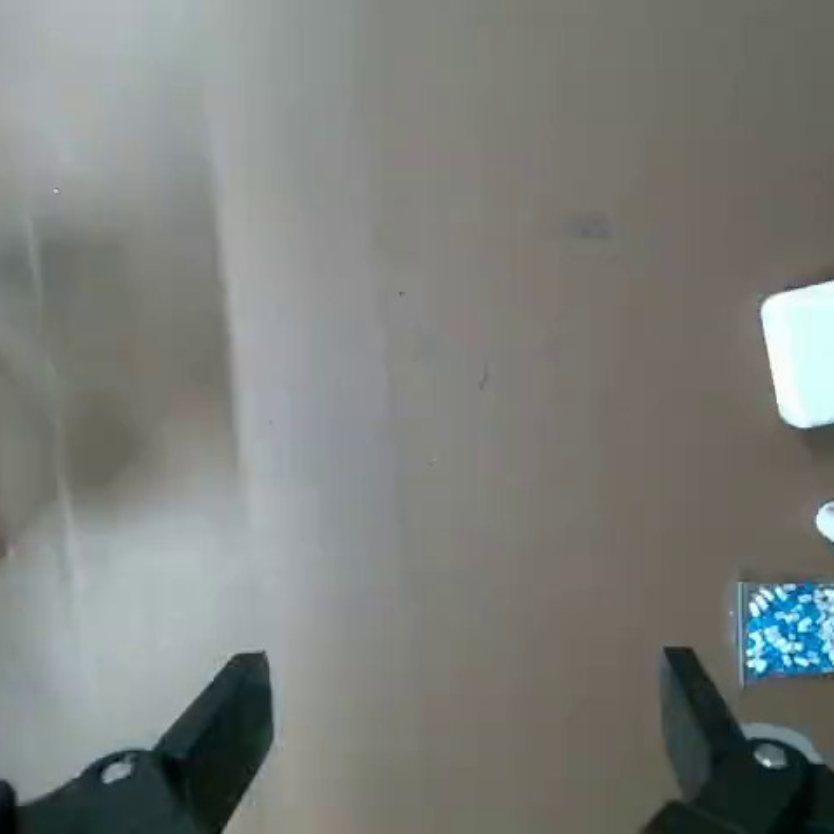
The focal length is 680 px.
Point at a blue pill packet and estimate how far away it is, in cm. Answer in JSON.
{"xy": [796, 626], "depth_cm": 56.9}
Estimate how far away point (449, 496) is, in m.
0.576
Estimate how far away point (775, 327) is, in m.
0.530
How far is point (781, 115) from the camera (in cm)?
52.7
